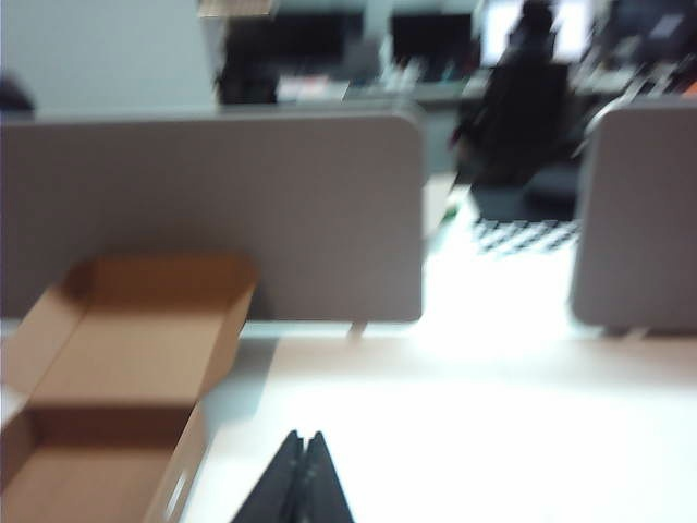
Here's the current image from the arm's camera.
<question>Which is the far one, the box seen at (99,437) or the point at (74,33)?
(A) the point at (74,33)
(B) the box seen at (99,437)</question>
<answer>A</answer>
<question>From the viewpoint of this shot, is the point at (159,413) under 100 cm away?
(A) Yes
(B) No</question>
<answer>A</answer>
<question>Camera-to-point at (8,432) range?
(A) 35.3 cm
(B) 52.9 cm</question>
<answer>B</answer>
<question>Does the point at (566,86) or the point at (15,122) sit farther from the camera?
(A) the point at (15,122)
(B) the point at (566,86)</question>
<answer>B</answer>
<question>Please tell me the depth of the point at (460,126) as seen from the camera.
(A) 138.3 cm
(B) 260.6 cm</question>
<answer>B</answer>
